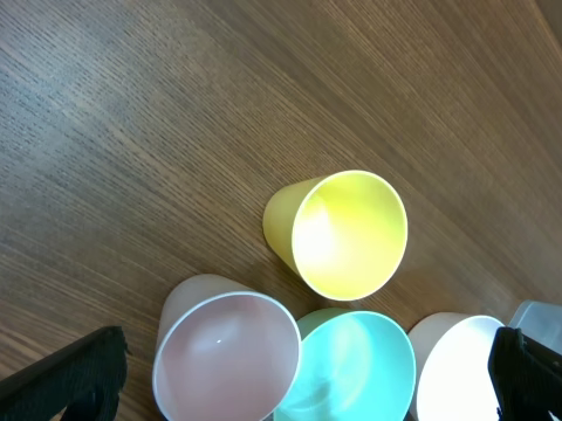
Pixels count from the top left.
(1) Relative to the surface at [295, 247], how far back does the surface at [464, 135] sit, in millimeters? No need to be exact. Format: JSON
Solution: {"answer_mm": 145}
(2) Looking at this photo, would you say the surface at [150, 399] is nearer to the camera than the surface at [450, 121]? Format: JSON
Solution: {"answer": true}
(3) Need depth of the surface at [268, 54] from the camera. Use millimeters. No need to be exact. Format: JSON
Solution: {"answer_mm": 275}
(4) What depth does the camera see the surface at [259, 342] at, in millimeters? No need to be exact. Format: JSON
Solution: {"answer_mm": 242}
